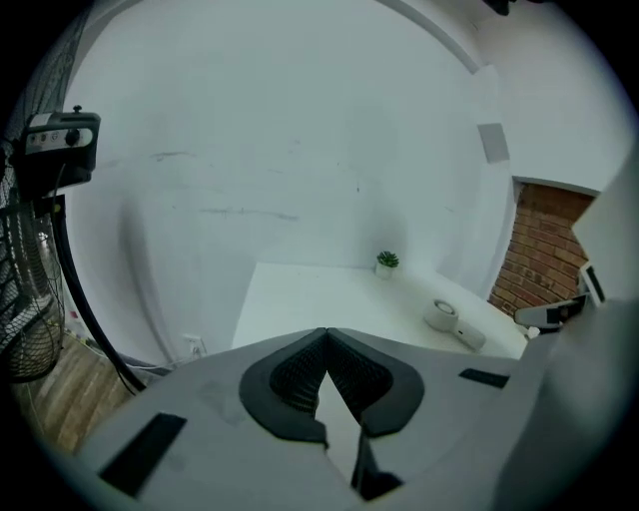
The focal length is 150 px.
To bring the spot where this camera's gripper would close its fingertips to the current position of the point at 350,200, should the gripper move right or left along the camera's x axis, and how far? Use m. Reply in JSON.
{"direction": "right", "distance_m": 0.075}

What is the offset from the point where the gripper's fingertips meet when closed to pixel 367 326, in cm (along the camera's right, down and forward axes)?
(7.2, 7.2, 13.4)

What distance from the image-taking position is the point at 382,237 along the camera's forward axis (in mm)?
484

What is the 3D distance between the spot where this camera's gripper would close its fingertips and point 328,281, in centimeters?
26.7

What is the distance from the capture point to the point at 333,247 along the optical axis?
1.472 feet

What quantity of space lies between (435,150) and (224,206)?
0.747 meters

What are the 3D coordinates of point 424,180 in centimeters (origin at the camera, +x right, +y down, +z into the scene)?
(37.6, -27.8, 45.6)

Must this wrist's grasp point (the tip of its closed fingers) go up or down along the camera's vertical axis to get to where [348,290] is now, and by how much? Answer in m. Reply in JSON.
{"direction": "down", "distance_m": 0.031}

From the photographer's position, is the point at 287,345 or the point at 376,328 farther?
the point at 376,328

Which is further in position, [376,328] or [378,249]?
[378,249]

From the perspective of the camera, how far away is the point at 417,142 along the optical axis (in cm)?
40.1

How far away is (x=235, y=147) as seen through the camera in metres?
0.292

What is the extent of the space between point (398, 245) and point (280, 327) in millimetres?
480

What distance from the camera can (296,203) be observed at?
0.380 m

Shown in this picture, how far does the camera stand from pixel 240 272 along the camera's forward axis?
397 mm

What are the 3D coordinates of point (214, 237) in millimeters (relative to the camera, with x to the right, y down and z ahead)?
(-286, -50, 348)

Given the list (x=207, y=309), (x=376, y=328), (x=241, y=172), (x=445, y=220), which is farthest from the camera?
(x=445, y=220)

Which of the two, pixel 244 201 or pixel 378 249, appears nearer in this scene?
pixel 244 201

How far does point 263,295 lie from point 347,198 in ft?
1.102

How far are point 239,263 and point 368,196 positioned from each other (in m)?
0.425

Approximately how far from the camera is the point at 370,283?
1.337 feet

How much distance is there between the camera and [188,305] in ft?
1.253

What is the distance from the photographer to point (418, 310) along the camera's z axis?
0.309 metres

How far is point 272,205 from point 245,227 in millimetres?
91

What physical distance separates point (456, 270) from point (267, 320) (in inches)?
38.79

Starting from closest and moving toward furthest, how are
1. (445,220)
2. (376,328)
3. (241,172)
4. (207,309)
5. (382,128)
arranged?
(376,328)
(241,172)
(382,128)
(207,309)
(445,220)

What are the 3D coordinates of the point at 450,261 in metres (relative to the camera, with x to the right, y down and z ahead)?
(0.673, 0.032, 0.649)
